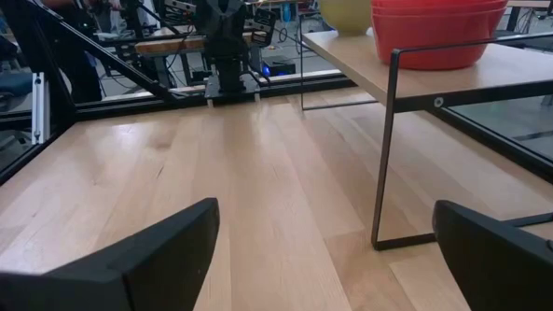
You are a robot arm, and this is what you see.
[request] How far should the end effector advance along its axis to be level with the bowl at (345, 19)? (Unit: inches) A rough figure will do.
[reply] 17 inches.
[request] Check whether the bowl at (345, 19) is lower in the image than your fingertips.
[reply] No.
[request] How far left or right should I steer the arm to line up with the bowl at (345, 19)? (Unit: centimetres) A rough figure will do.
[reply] Right: 6 centimetres.
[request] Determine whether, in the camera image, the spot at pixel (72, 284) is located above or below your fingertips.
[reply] Below.
